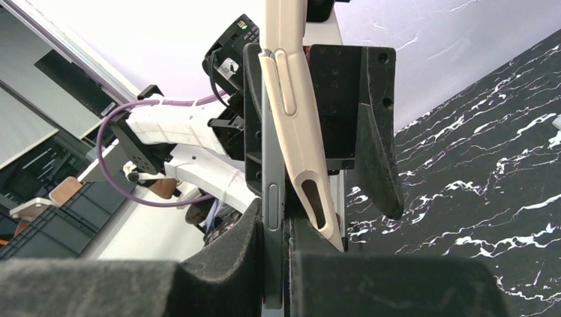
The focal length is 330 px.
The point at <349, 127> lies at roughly 0.245 meters from the camera.
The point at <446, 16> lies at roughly 0.614 meters from the camera.
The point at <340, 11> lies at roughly 0.640 meters from the camera.
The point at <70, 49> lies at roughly 0.732 meters from the camera.
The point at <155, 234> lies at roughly 2.446 meters from the camera.
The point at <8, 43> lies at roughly 2.965 meters from the camera.
